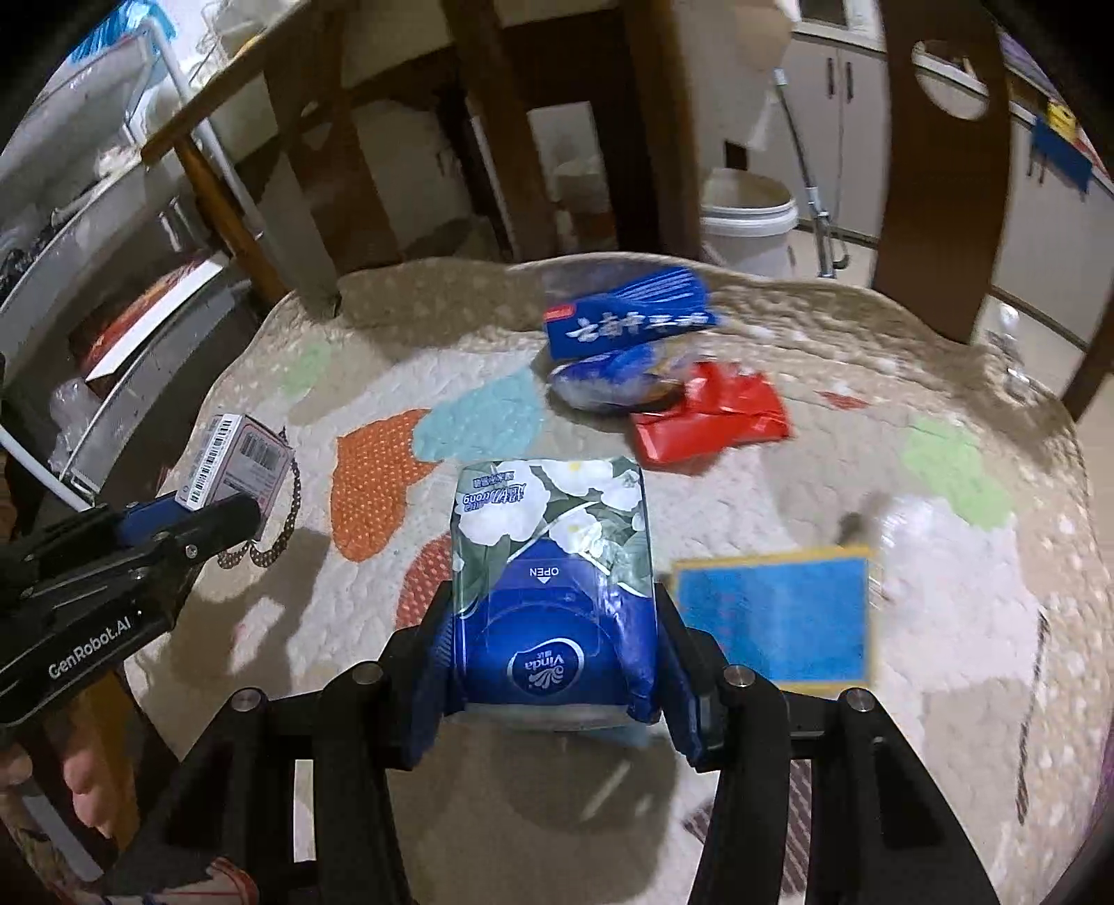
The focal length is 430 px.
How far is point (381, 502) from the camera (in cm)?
25.2
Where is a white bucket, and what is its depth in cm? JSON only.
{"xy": [746, 223], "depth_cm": 58.2}
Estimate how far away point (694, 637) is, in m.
0.09
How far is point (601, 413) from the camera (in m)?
0.24
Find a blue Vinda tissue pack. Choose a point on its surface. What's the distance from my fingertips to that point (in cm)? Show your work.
Where the fingertips would meet: at (551, 599), depth ≈ 12.9 cm
Blue Vinda tissue pack: at (554, 557), depth ≈ 10.0 cm
Forward = object depth − fingertip depth = 10.0 − 12.9 = -2.9 cm
Right of the fingertips ≈ 0.0 cm
Down from the fingertips ≈ -1.8 cm
Straight-line distance = √(forward² + right² + down²) = √((-2.9)² + 0.0² + (-1.8)²) = 3.4 cm
